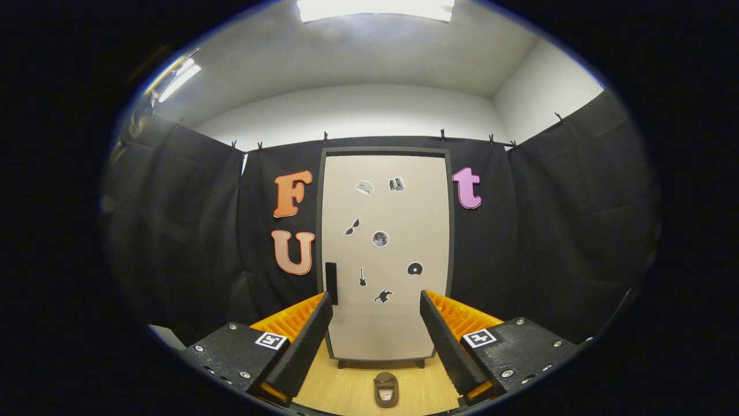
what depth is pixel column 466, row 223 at 99.7 centimeters
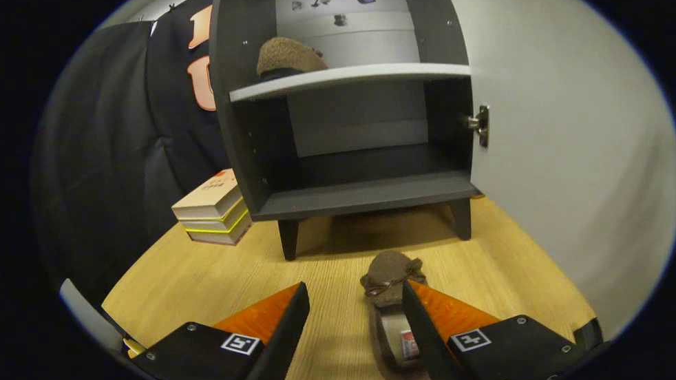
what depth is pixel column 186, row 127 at 71.7 centimeters
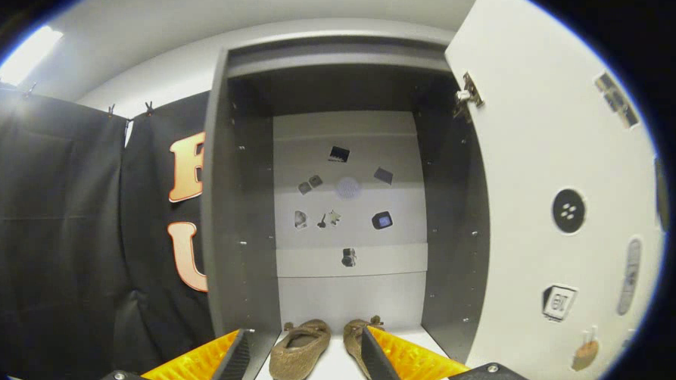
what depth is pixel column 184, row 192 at 73.6 centimeters
